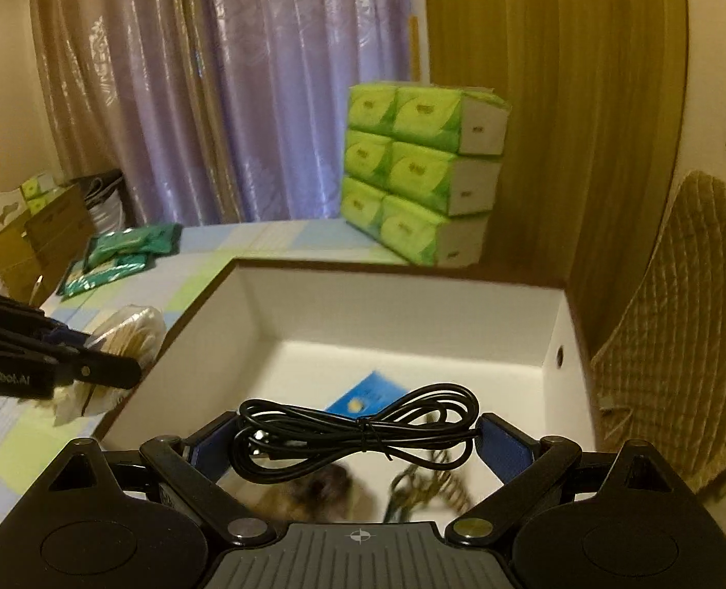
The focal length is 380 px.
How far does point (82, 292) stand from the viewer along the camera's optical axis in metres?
0.60

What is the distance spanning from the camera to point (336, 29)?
1.15 meters

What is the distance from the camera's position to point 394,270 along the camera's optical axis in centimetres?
35.7

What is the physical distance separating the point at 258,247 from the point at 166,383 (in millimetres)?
393

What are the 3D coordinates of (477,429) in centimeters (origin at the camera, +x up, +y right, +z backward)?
(-4.6, 3.9, -12.2)

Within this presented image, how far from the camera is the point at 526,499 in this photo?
0.06 metres

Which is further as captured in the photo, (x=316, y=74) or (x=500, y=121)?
(x=316, y=74)

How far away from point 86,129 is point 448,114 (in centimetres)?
190.2

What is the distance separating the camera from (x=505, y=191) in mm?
643

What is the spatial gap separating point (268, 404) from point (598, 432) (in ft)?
0.65

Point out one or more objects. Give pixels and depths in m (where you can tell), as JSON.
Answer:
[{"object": "blue packet", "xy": [366, 396], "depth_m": 0.367}, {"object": "coiled black cable", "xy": [361, 432]}, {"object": "open box", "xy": [556, 324], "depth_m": 0.333}]

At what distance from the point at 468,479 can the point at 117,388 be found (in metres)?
0.27

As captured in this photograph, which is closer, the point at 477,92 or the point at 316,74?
the point at 477,92

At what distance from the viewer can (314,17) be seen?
3.709 ft

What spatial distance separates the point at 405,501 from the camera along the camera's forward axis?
0.27m

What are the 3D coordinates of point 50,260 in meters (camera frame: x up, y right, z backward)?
(0.149, -1.113, -1.040)

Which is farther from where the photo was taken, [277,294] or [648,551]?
[277,294]

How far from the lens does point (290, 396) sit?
384 millimetres
